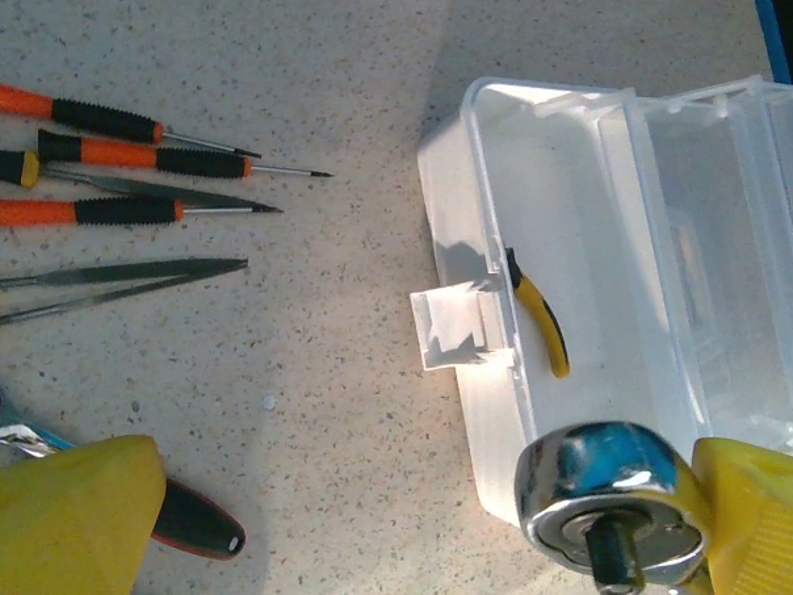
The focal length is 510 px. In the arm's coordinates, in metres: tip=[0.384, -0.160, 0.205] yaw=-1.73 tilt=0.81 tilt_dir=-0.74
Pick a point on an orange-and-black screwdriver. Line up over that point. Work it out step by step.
Orange-and-black screwdriver: pixel (95, 118)
Spot straight below the gripper: (227, 406)
Offset right in the picture ~ -0.071 m
Offset up in the picture ~ 0.134 m
Picture right, in the arm's axes = (cos(yaw), sin(yaw)) = (cos(-1.73), sin(-1.73)) = (-0.159, -0.987)
Picture up, in the arm's axes = (-sin(yaw), cos(yaw)) = (0.987, -0.159)
Move = offset right * picture right + offset up * picture up = -0.071 * (-0.159, -0.987) + 0.134 * (0.987, -0.159) = (0.144, 0.049) m
New position = tip + move = (0.384, -0.160) + (0.144, 0.049) = (0.528, -0.111) m
Length of the move = sqrt(0.144**2 + 0.049**2) = 0.152 m
Lined up before moving (within 0.02 m)? 0.152 >= 0.02, so no
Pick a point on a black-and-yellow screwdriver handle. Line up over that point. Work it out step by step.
Black-and-yellow screwdriver handle: pixel (527, 292)
Spot straight below the gripper: (227, 406)
Offset right in the picture ~ 0.187 m
Offset up in the picture ~ 0.072 m
Picture right, in the arm's axes = (cos(yaw), sin(yaw)) = (cos(-1.73), sin(-1.73)) = (-0.159, -0.987)
Picture up, in the arm's axes = (-sin(yaw), cos(yaw)) = (0.987, -0.159)
Move = offset right * picture right + offset up * picture up = 0.187 * (-0.159, -0.987) + 0.072 * (0.987, -0.159) = (0.041, -0.196) m
New position = tip + move = (0.384, -0.160) + (0.041, -0.196) = (0.425, -0.356) m
Length of the move = sqrt(0.041**2 + (-0.196)**2) = 0.200 m
Lined up before moving (within 0.02 m)? 0.200 >= 0.02, so no
